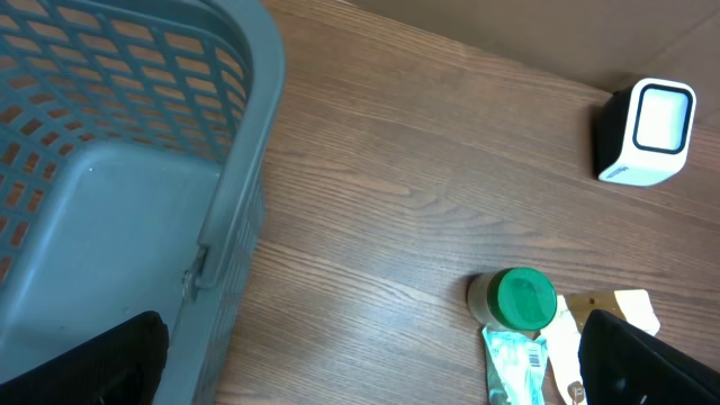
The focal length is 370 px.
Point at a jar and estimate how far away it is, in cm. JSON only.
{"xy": [511, 294], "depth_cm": 37.6}
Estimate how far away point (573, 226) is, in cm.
49.5
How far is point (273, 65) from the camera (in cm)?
19.6
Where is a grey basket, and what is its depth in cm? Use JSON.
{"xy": [141, 80], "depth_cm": 28.7}
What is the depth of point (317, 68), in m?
0.519
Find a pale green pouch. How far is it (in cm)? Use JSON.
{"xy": [515, 353], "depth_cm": 42.0}
